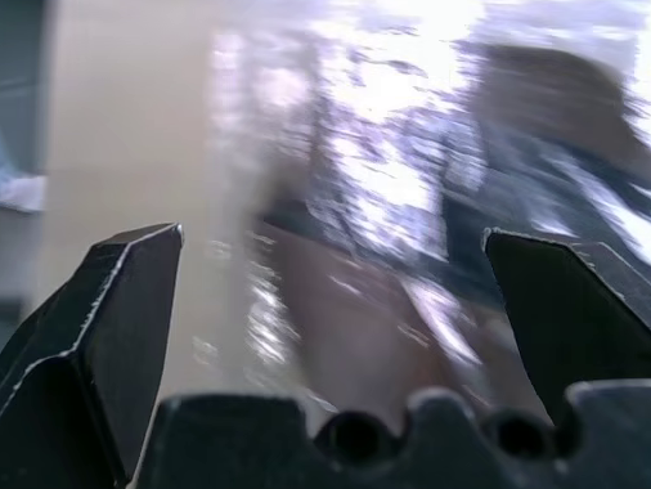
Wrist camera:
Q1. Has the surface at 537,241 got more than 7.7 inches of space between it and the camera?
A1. no

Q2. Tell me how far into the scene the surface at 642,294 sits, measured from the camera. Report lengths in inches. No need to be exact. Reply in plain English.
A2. 3 inches from the camera.

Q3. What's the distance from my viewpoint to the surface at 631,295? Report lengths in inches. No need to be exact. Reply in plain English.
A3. Its depth is about 3 inches.

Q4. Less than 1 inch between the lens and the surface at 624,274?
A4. no

